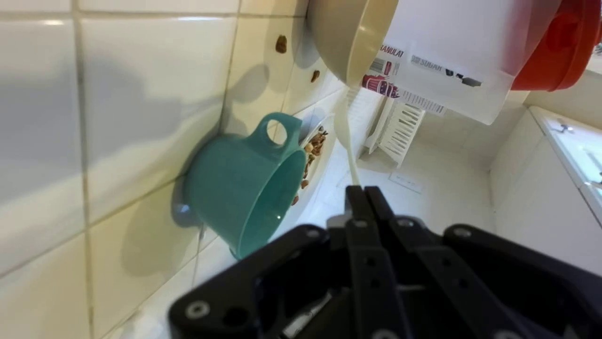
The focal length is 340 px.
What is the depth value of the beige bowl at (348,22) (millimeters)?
277 millimeters
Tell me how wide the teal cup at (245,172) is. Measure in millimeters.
92 millimeters
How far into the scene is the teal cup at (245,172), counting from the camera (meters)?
0.235 meters
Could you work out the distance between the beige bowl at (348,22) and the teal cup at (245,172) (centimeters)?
14.7 centimeters
